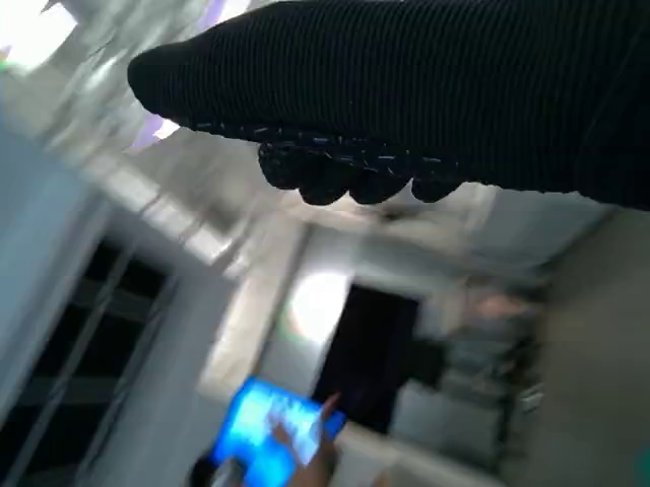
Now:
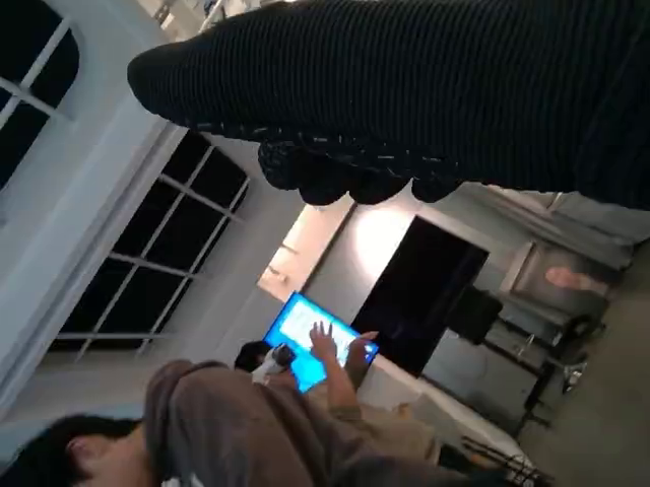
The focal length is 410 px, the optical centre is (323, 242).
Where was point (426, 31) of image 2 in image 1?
on the gripper
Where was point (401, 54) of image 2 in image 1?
on the gripper
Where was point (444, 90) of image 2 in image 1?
on the gripper
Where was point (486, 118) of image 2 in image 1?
on the gripper
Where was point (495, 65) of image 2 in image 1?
on the gripper
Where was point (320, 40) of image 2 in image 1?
on the gripper
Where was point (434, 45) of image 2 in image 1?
on the gripper
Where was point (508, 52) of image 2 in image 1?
on the gripper
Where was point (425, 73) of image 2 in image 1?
on the gripper
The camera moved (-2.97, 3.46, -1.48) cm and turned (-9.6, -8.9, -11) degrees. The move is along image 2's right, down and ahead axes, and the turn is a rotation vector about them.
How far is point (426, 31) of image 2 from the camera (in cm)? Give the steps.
In image 1: it moves with the camera, so can't triangulate
Estimated depth ≈ 6.4 cm
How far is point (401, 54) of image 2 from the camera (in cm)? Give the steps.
In image 1: it moves with the camera, so can't triangulate
Estimated depth ≈ 6.6 cm
